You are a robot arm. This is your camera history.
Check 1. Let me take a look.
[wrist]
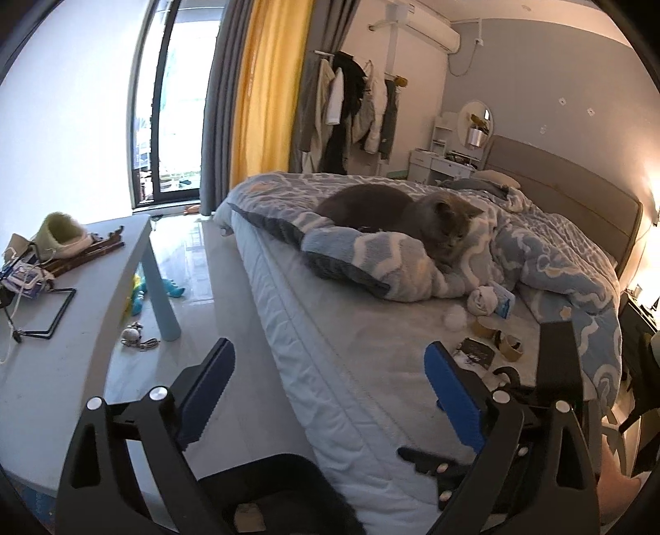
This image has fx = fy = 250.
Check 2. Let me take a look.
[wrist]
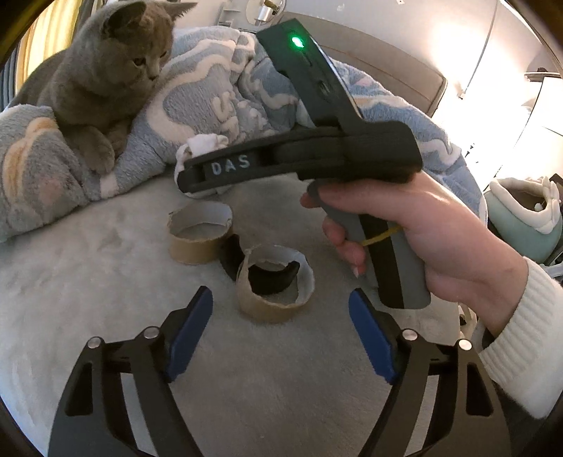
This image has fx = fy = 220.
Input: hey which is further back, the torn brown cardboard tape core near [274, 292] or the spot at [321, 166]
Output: the torn brown cardboard tape core near [274, 292]
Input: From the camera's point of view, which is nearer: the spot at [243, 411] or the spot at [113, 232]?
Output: the spot at [243, 411]
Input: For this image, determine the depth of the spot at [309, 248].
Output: about 0.180 m
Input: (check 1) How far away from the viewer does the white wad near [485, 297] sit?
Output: about 0.403 m
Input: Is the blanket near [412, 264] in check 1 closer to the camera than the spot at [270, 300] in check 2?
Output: no
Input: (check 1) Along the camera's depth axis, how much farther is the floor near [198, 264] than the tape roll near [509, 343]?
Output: about 0.892 m
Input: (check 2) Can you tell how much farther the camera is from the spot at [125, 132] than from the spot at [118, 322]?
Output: about 0.062 m
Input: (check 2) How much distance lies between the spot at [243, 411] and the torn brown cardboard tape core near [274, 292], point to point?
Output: about 0.075 m
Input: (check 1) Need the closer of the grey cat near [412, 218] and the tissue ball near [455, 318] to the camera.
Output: the tissue ball
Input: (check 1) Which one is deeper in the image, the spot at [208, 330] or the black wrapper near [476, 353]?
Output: the spot at [208, 330]
